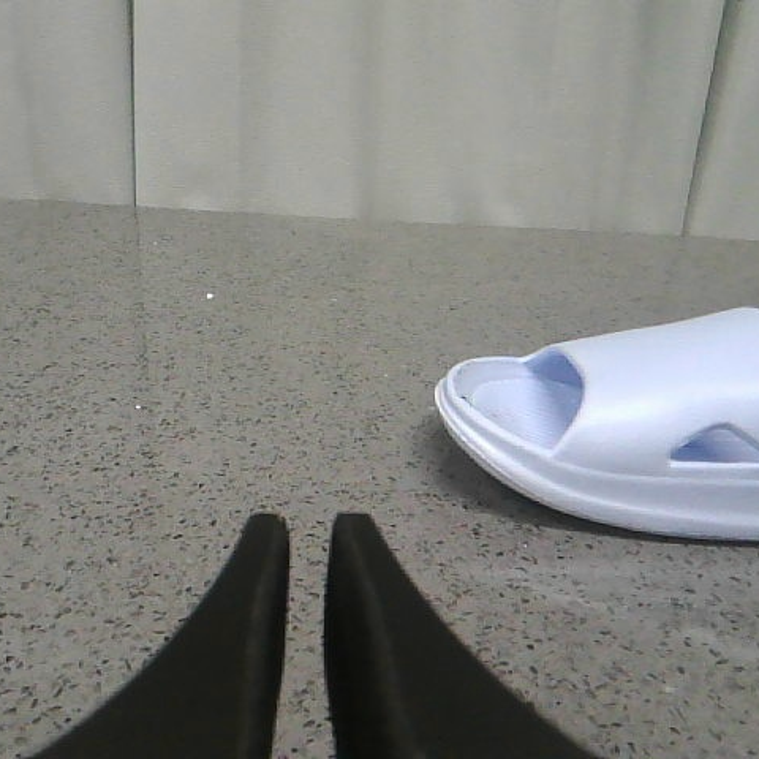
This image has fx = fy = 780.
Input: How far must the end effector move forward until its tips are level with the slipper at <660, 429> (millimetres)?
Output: approx. 131 millimetres
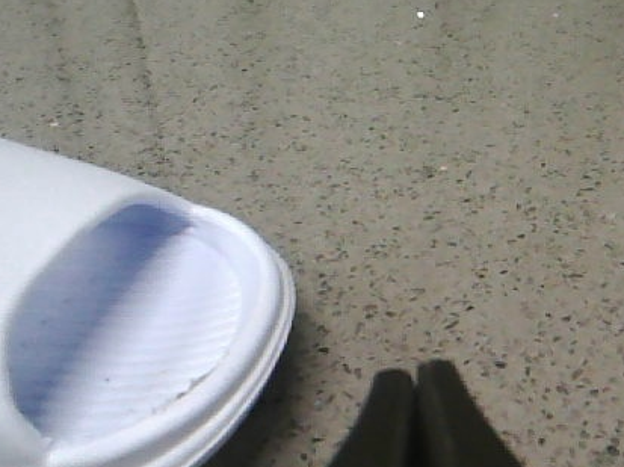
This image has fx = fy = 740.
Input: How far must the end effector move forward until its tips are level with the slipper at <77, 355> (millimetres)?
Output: approx. 43 millimetres
